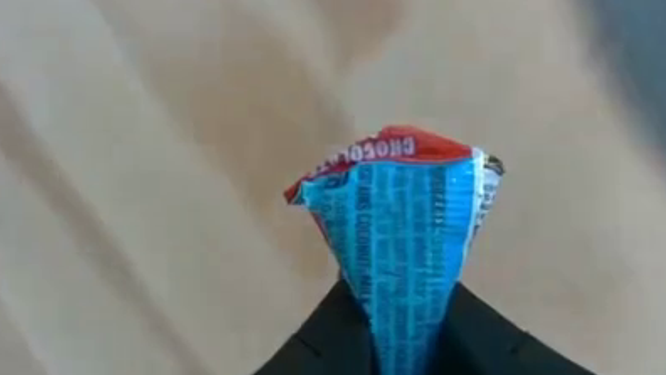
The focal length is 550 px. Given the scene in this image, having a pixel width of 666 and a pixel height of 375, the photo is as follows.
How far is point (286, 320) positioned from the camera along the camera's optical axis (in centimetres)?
17.4

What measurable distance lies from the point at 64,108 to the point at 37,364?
8.9 cm

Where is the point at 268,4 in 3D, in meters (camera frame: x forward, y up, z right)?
(0.183, 0.060, -0.021)

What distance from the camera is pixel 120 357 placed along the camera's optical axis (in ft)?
0.60

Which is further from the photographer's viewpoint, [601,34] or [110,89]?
[110,89]

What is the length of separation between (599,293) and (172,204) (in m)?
0.14

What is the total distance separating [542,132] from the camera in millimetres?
163

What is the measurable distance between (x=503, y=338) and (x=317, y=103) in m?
0.12

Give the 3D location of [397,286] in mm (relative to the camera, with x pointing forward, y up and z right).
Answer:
(78, -14, 9)

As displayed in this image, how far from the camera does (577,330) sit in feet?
0.52

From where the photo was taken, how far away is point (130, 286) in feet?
0.61

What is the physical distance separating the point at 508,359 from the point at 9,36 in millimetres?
207

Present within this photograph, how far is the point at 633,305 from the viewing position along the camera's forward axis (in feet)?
0.51

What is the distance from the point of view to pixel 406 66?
173 mm

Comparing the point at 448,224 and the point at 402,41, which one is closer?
the point at 448,224

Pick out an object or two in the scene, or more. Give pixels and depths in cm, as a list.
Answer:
- granola bar (397, 231): 7.8 cm

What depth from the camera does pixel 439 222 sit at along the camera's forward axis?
3.06 inches

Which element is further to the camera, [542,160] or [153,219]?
[153,219]
